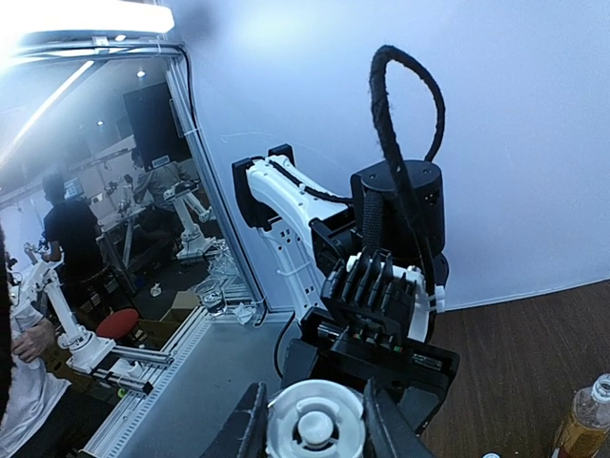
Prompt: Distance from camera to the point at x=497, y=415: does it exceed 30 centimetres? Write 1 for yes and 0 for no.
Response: 1

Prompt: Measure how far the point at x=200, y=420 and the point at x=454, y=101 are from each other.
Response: Around 81.9 centimetres, point to point.

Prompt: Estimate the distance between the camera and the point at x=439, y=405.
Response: Approximately 14.5 centimetres.

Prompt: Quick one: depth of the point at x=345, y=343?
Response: Maybe 17.6 centimetres.

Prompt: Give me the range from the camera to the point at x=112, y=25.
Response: Roughly 40.4 centimetres.

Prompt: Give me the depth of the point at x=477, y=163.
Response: The depth is 58.0 centimetres.

